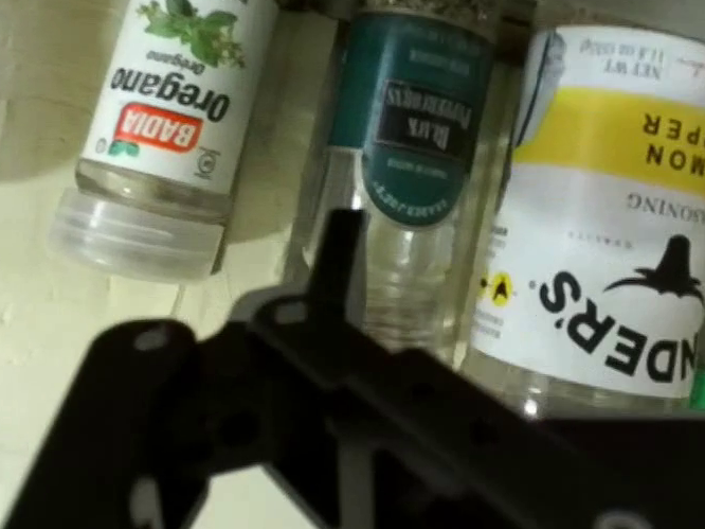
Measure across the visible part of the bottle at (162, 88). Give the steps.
Actual size ≈ 4.0 cm
Endpoints: (107, 71), (250, 115)
Apparent size = √((250 - 107)² + (115 - 71)²) = 150 px
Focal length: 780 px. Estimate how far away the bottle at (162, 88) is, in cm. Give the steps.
Distance from the camera = focal length × actual size / apparent size = 780 × 4.0 / 150 = 20.8 cm
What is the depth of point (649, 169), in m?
0.209
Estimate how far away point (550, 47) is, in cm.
22.8
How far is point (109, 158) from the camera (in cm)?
20.5
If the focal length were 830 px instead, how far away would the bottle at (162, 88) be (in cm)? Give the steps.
Distance from the camera = focal length × actual size / apparent size = 830 × 4.0 / 150 = 22.1 cm
